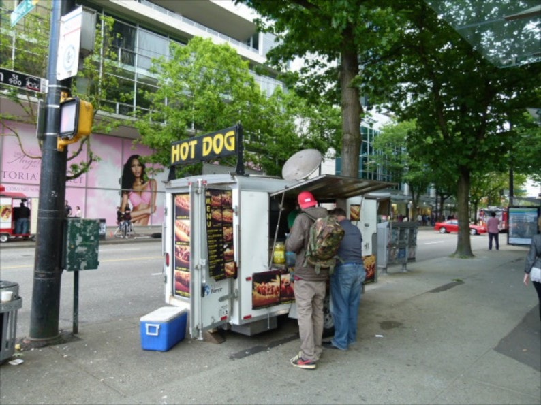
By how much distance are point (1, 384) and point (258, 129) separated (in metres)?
19.6

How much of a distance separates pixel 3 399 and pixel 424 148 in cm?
1401

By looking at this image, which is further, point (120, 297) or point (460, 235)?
point (460, 235)

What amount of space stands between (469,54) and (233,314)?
39.9ft

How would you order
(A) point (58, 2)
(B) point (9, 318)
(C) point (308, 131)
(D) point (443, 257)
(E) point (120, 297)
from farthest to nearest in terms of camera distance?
(C) point (308, 131) > (D) point (443, 257) > (E) point (120, 297) > (A) point (58, 2) > (B) point (9, 318)

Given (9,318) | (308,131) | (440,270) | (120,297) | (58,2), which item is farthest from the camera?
(308,131)

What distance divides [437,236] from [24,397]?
30.5 m

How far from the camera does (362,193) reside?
21.2 feet

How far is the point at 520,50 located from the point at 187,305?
6120mm

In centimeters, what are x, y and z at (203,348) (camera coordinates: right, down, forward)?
(-82, 177, 481)

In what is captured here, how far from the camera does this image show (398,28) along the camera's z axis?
37.1ft

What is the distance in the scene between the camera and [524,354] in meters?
4.80

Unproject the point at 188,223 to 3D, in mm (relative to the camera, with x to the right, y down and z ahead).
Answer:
(-1051, 270, 5062)

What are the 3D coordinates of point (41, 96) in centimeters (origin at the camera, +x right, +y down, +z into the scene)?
(-883, -407, 1523)

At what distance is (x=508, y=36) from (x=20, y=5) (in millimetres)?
7069

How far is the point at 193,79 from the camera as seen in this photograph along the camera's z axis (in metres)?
19.7

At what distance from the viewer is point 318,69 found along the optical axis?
11.6 metres

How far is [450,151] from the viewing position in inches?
551

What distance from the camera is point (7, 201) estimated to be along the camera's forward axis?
1688 cm

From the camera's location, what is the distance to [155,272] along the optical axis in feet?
34.5

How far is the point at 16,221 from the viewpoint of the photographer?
17.6 m

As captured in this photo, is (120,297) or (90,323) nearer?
(90,323)
